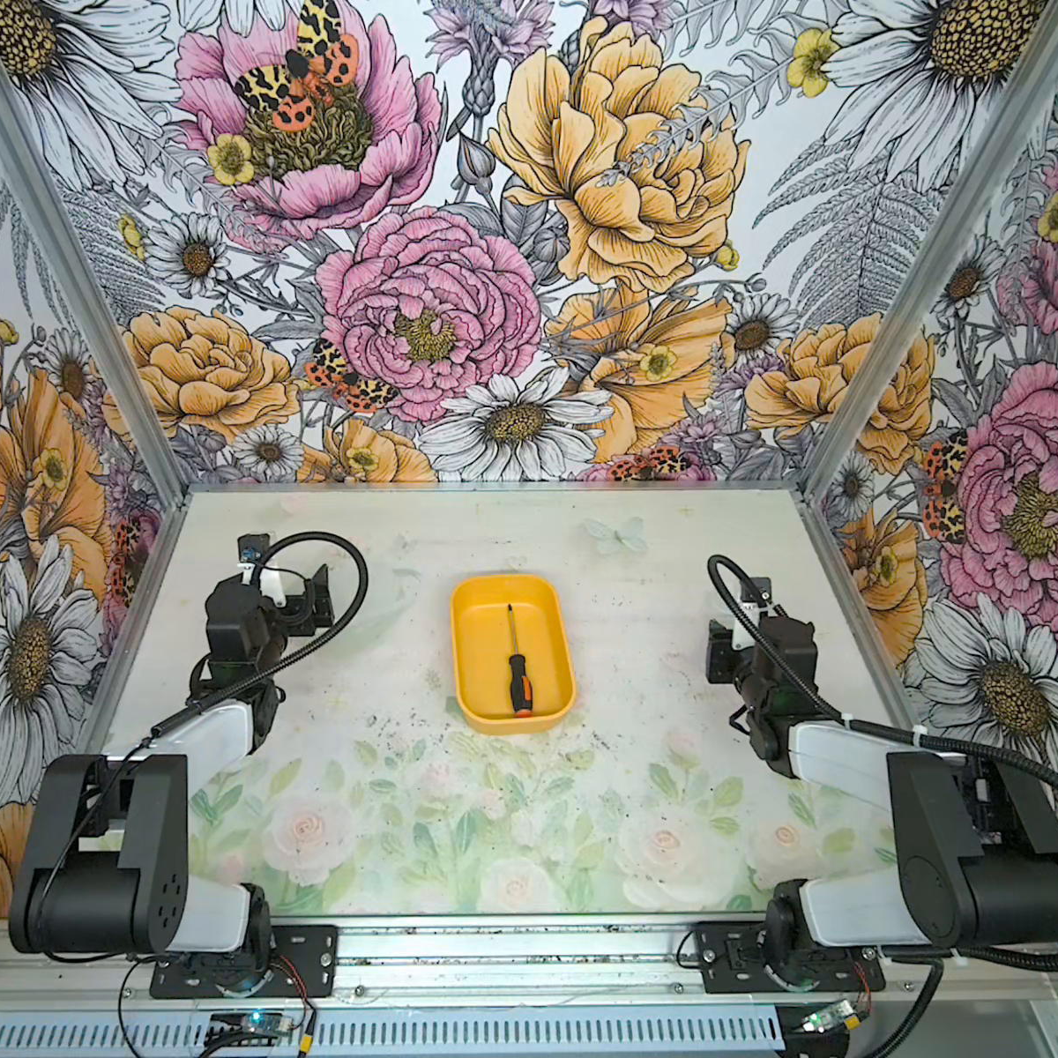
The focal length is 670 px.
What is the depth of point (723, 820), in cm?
85.8
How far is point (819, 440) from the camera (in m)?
1.207
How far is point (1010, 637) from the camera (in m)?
0.833
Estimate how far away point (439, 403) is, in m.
1.139
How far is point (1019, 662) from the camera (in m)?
0.819
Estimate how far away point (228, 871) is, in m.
0.819
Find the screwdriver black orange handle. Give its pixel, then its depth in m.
(521, 698), 0.930 m
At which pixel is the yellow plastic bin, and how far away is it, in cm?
(485, 637), 104.4 cm
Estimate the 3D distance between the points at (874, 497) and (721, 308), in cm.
41.1
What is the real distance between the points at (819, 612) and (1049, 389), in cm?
43.3
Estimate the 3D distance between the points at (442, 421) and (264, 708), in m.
0.638
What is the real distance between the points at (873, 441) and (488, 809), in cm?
86.0
